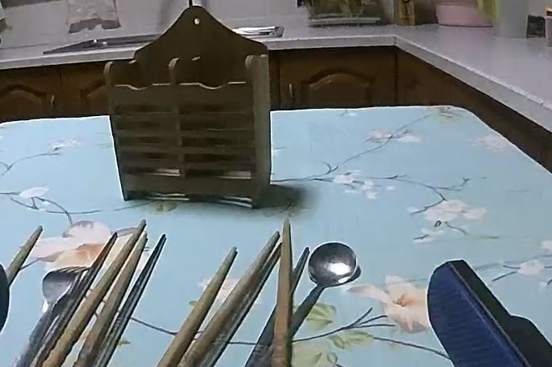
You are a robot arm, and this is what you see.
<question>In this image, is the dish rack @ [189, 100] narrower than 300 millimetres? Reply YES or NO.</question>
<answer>YES.</answer>
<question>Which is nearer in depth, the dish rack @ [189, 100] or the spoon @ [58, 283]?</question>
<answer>Closer: the spoon</answer>
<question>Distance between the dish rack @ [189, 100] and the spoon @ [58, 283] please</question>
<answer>It comes to 0.201 metres.</answer>
